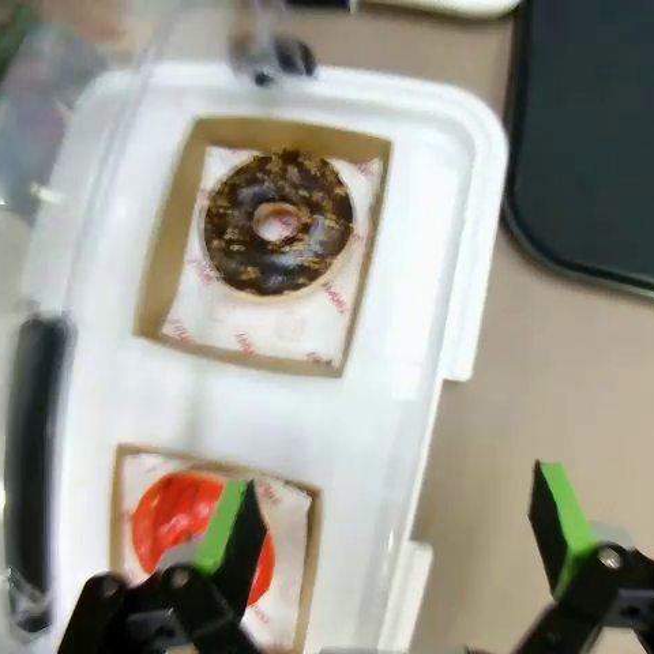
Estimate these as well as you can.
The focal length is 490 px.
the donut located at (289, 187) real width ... 3.5 inches.
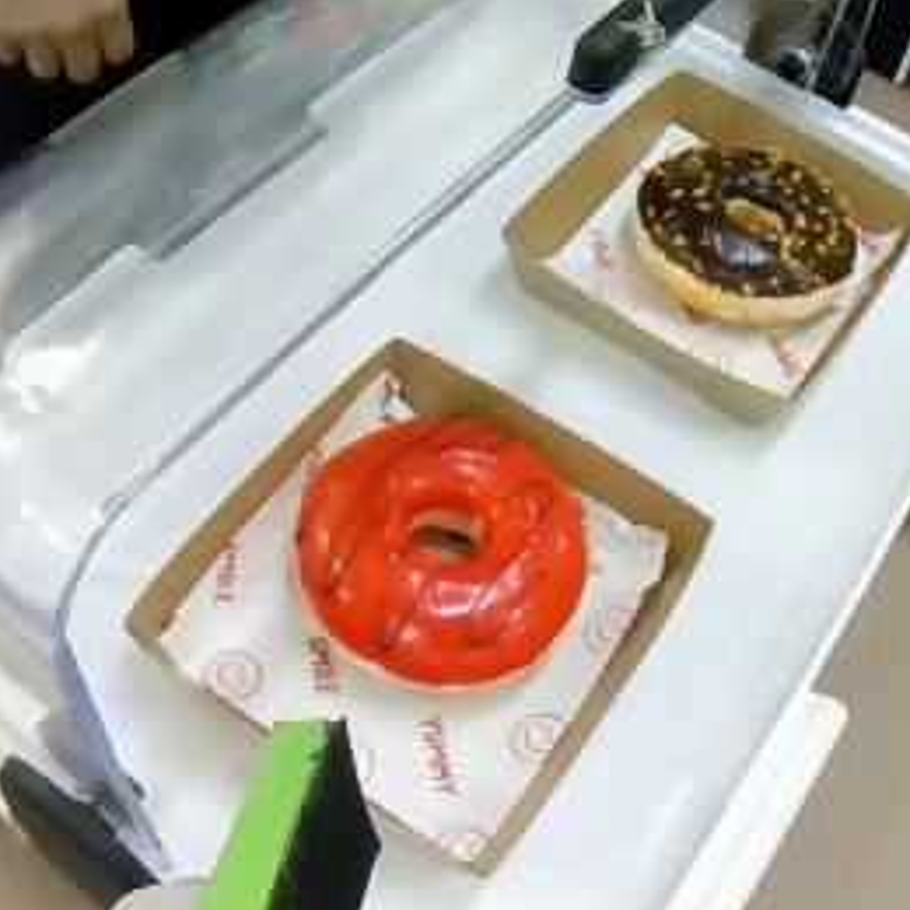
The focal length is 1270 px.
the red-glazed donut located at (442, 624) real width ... 3.6 inches.
